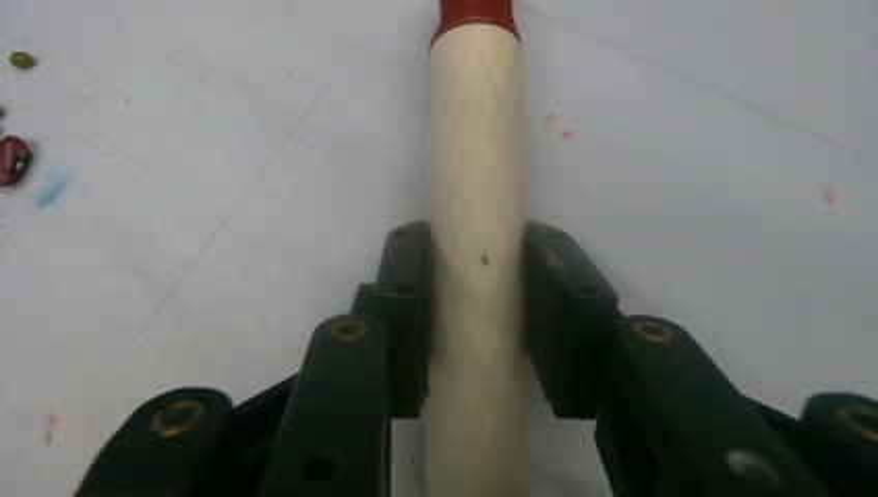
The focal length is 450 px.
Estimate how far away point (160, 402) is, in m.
0.060
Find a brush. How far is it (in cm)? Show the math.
Location: (473, 208)
Opposite edges: (433, 248), (520, 248)
Apparent size = 520 − 433 = 87 px
Actual size ≈ 1.8 cm
Distance from the camera = focal length × actual size ÷ apparent size = 450 × 1.8 ÷ 87 = 9.3 cm
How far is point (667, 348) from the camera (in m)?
0.066
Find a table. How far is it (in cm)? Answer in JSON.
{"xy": [727, 156], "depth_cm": 12.6}
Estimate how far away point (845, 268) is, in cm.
11.7
